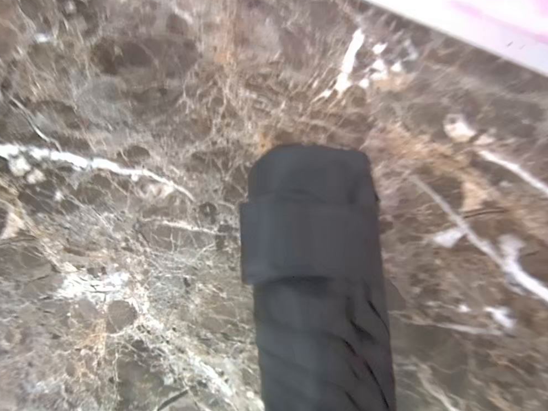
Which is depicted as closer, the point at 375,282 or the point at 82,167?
the point at 375,282

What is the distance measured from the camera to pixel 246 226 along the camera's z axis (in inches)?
6.85

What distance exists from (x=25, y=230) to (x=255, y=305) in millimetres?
143

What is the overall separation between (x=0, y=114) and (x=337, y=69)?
8.24 inches

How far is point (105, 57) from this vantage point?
0.819 feet

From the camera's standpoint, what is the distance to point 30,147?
23.4cm

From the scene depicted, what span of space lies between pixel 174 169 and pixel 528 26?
0.727 ft

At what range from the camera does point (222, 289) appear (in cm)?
18.8

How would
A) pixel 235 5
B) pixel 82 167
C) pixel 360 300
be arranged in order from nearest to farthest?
pixel 360 300, pixel 82 167, pixel 235 5

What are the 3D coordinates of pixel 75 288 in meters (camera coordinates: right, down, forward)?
(-0.106, 0.043, 0.199)

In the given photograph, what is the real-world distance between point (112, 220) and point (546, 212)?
226mm

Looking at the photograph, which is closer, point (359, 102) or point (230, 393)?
point (230, 393)

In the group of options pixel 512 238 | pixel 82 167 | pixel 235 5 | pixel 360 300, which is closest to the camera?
pixel 360 300

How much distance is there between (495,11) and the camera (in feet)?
0.762

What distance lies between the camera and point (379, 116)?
20.9 centimetres

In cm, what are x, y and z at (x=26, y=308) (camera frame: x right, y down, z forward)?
(-13.2, 5.2, 19.9)

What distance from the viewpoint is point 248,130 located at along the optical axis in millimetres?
218

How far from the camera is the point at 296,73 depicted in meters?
0.226

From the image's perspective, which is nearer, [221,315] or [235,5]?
[221,315]

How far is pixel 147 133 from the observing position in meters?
0.226

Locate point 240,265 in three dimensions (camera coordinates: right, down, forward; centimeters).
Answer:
(-1.7, 3.0, 19.1)

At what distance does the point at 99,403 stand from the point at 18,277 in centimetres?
8.1

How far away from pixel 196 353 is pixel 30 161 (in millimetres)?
150
